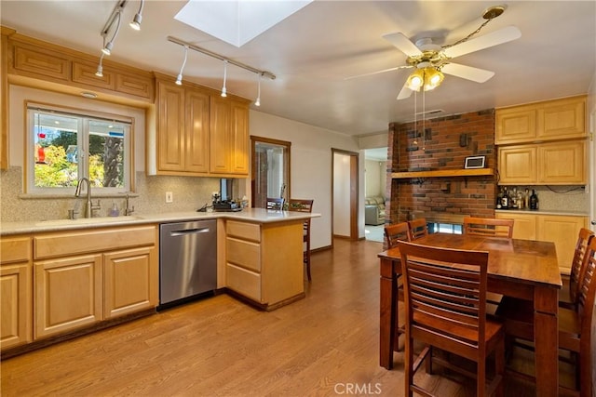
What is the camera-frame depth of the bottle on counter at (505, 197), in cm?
420.3
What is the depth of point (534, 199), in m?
4.10
